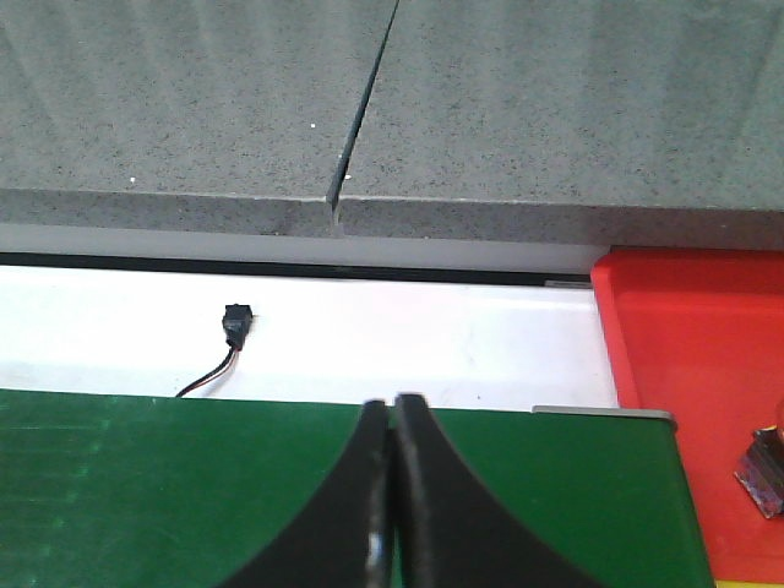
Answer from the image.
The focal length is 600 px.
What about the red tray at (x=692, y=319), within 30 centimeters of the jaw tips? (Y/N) N
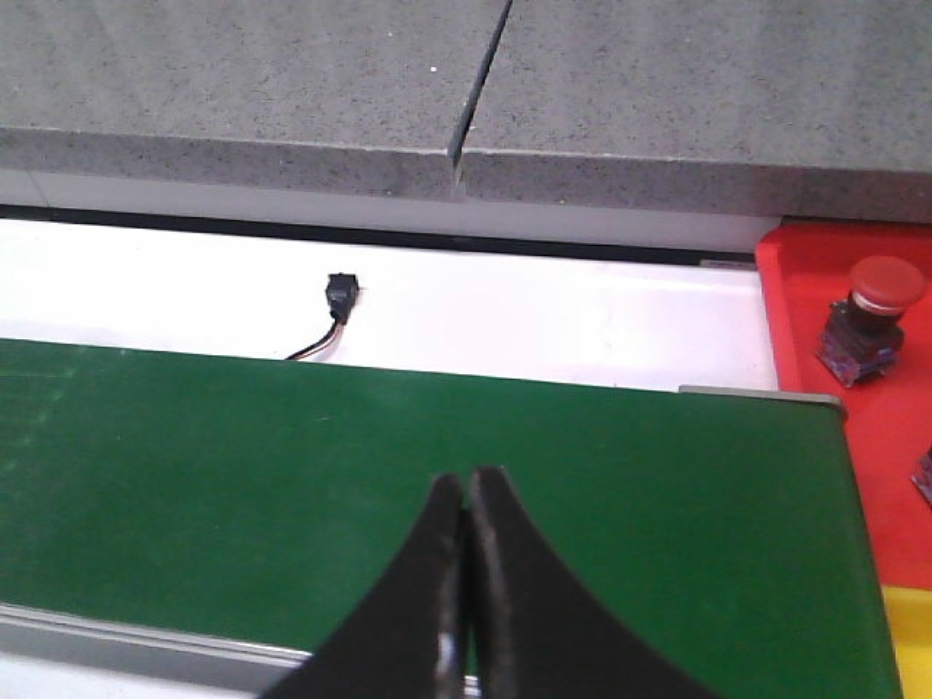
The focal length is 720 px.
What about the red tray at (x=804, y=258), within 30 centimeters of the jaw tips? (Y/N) N
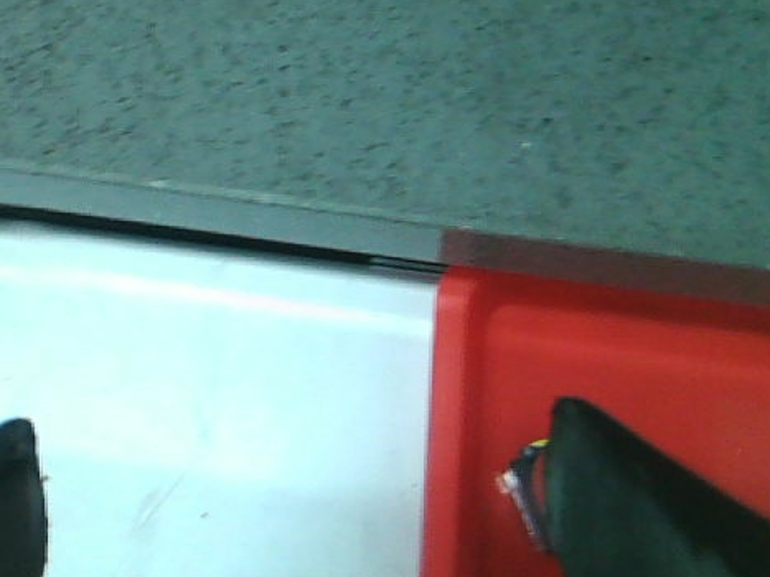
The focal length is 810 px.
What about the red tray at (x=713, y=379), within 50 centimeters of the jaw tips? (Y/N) Y
